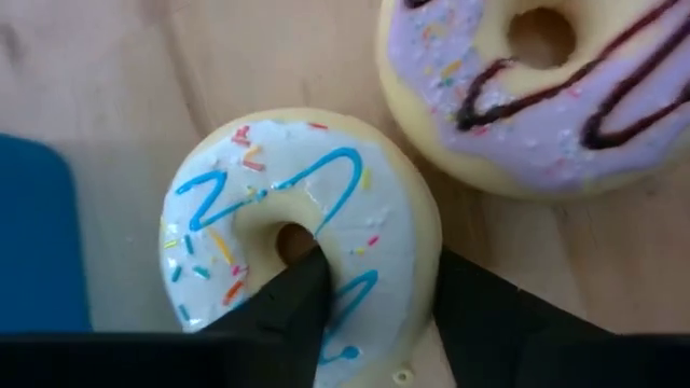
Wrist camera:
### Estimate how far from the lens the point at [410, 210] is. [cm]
Approx. 7.8 cm

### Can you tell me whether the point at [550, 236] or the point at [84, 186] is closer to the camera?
The point at [550, 236]

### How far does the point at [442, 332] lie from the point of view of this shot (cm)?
Approx. 9.3 cm

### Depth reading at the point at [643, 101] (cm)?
Approx. 6.9 cm

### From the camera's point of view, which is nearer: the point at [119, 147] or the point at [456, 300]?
The point at [456, 300]

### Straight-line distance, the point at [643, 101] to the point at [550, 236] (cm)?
Approx. 4.3 cm

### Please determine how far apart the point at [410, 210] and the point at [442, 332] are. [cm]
Approx. 3.8 cm

